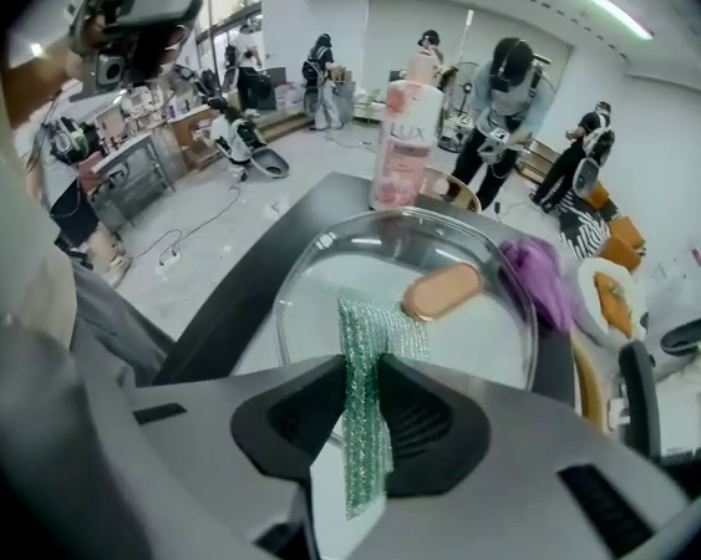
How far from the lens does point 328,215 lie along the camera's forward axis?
28.7 centimetres

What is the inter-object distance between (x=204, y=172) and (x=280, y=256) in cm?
290.6

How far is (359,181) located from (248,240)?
4.189 ft

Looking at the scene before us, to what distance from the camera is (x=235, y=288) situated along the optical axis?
21.7cm

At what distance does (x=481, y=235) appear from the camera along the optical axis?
9.14 inches

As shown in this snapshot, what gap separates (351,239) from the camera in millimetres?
250

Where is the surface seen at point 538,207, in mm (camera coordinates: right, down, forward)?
(2560, -957, 1727)

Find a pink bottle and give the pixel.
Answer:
[405,142]

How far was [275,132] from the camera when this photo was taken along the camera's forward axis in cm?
247.2

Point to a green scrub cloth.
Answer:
(365, 434)

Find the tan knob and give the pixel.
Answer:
(441,293)

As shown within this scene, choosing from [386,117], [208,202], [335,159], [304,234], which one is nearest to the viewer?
[386,117]

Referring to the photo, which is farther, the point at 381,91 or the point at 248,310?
the point at 381,91

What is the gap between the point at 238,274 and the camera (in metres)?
0.227

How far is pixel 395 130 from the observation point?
18.0 cm

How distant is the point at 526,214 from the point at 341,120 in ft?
11.077

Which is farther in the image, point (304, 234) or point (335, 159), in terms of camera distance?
point (335, 159)

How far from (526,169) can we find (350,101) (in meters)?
3.511

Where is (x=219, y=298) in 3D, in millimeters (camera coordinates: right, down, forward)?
(-161, 24, 209)

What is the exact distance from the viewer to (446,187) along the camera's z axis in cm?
85.6

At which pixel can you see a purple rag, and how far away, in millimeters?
(537, 279), 169 millimeters
